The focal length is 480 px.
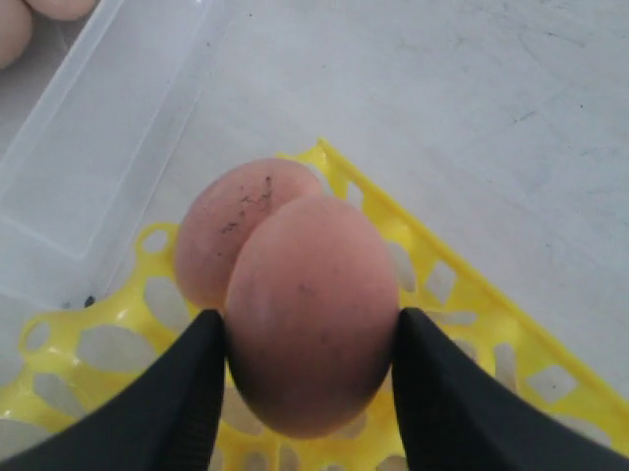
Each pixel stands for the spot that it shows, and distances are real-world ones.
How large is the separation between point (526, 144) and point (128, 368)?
189 millimetres

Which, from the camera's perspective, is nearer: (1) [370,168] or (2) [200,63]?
(1) [370,168]

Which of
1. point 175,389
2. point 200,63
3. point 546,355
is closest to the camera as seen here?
point 175,389

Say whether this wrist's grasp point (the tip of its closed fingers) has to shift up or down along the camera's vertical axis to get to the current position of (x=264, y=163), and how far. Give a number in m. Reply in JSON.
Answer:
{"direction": "up", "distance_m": 0.049}

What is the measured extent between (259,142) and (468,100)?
0.102 metres

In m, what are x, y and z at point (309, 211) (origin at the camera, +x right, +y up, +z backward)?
(-0.001, 0.001, -0.114)

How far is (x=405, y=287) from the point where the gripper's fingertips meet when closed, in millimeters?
76

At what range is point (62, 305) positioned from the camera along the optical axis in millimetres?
218

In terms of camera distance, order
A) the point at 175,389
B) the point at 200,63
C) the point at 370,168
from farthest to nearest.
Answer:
the point at 200,63
the point at 370,168
the point at 175,389

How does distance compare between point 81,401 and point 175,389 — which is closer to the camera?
point 175,389

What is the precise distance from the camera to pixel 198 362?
95 millimetres

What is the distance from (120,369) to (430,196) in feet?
0.469

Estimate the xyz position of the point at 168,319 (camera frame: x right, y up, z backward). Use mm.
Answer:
(-56, -40, -188)

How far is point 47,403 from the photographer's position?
189 millimetres

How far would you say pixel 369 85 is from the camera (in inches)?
9.59

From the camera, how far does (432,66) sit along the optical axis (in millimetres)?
242

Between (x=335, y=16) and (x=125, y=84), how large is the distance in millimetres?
118

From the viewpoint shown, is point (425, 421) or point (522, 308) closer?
point (425, 421)

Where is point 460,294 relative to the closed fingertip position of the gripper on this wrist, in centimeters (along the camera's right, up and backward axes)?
(5.5, 0.3, -5.8)

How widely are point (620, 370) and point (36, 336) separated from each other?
201 millimetres

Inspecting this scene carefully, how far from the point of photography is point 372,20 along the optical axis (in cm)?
26.3

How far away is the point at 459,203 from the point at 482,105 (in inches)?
2.08

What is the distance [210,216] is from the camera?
147 millimetres

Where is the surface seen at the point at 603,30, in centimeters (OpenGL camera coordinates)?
(13.9, 8.8, -23.3)

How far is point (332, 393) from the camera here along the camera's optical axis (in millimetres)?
105

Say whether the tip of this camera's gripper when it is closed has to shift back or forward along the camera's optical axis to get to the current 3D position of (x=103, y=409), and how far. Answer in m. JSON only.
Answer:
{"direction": "back", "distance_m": 0.042}

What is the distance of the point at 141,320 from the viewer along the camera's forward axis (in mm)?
184
